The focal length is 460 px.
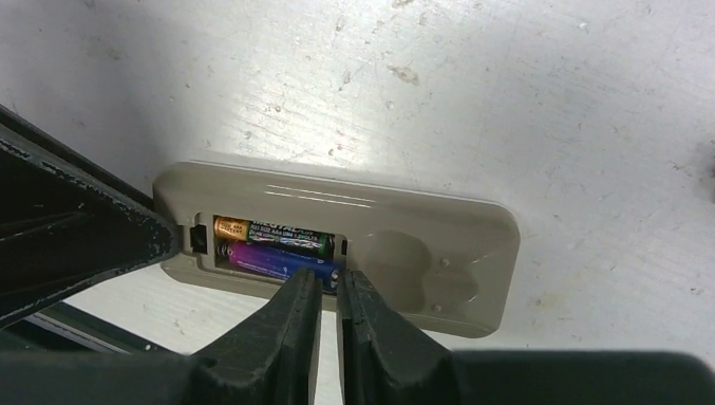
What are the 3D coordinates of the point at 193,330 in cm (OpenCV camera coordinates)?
(-7.7, 6.0, 20.8)

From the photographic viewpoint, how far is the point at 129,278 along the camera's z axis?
0.674ft

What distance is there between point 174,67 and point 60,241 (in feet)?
0.243

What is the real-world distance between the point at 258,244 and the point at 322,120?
0.050 m

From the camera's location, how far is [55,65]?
0.579 feet

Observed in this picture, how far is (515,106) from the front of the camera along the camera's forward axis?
5.97 inches

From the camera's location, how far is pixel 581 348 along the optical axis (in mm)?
175

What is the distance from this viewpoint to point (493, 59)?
14.8 cm

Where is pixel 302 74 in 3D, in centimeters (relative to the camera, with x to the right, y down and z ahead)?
(-1.9, -4.4, 16.1)

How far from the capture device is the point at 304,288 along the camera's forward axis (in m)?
0.121

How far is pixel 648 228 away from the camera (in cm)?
15.7

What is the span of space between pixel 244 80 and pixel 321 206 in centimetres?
5.6

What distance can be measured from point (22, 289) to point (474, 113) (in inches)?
5.91

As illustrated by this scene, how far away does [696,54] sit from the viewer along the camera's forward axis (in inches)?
5.44

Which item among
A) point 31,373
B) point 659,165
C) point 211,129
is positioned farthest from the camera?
point 211,129

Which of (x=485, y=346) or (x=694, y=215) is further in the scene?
(x=485, y=346)

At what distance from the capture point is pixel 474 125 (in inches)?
6.14

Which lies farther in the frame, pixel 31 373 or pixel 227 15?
pixel 227 15

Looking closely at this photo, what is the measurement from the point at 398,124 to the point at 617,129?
0.069 metres

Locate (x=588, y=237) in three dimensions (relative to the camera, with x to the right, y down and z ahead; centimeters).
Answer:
(8.0, 1.2, 16.1)

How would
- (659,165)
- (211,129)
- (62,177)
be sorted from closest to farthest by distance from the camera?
(62,177)
(659,165)
(211,129)

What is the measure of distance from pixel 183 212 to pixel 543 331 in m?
0.142
